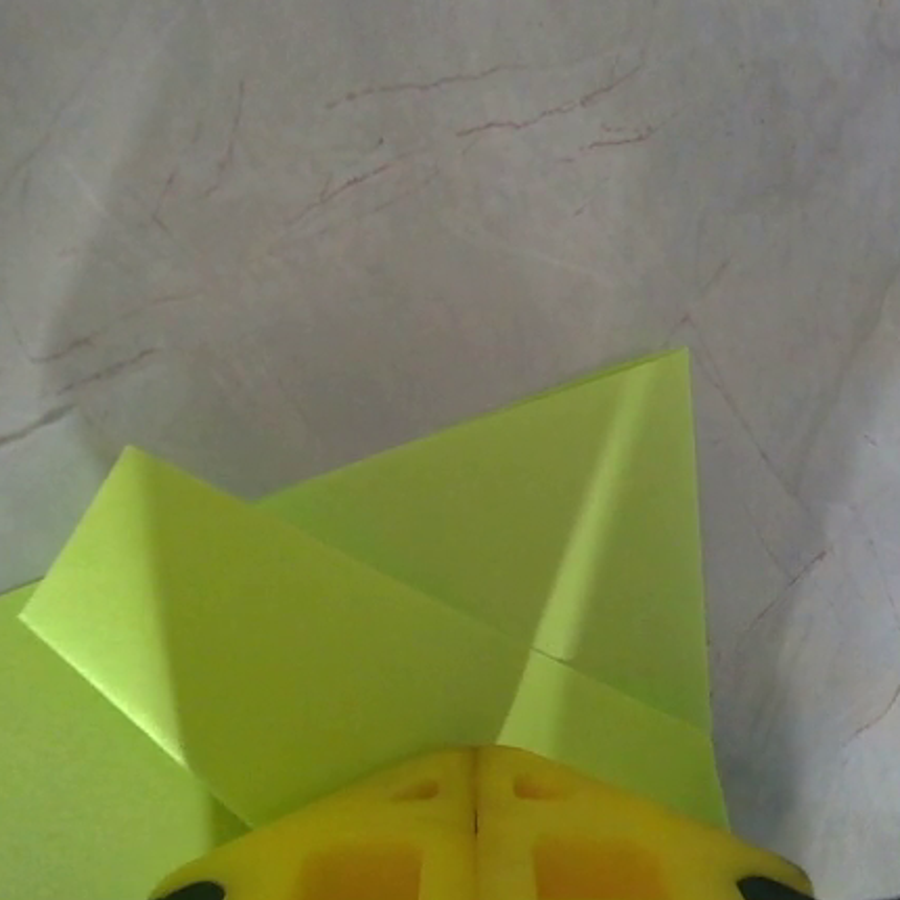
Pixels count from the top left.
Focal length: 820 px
(1) What is the fingertip distance to the spot @ 375,608?
Solution: 2.7 centimeters.
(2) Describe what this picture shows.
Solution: A yellow gripper at the bottom of the view is at a folded, bright green sheet lying over a grey, marble-like surface with thin reddish-brown veins.
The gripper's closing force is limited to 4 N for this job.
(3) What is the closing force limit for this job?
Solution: 4 N
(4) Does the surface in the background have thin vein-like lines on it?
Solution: Yes, thin dark and reddish lines run across it.
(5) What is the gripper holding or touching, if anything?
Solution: It appears to be holding a folded piece of bright green paper.
